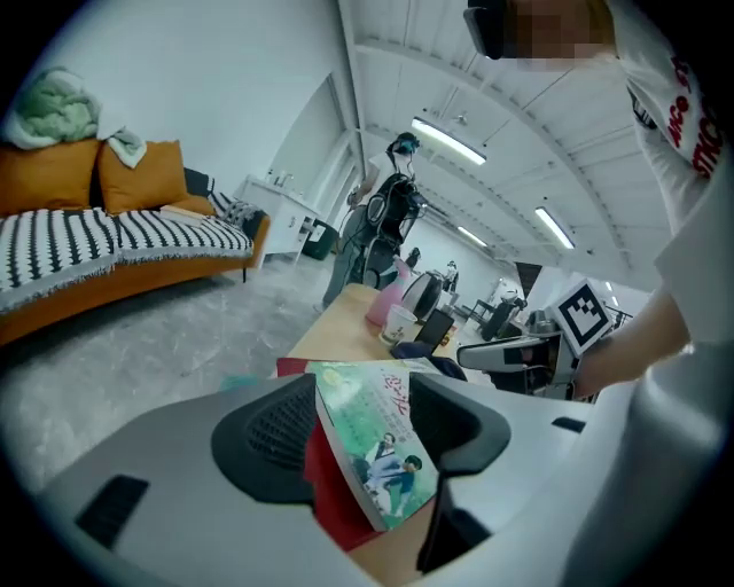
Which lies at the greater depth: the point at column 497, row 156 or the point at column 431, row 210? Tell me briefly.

The point at column 431, row 210, by depth.

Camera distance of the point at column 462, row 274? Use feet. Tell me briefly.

Approximately 17.5 ft.

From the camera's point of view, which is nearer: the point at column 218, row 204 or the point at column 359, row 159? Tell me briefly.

The point at column 218, row 204, I think.

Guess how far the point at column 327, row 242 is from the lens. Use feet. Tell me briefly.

Roughly 11.2 ft from the viewpoint.

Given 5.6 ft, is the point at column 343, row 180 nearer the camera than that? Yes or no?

No

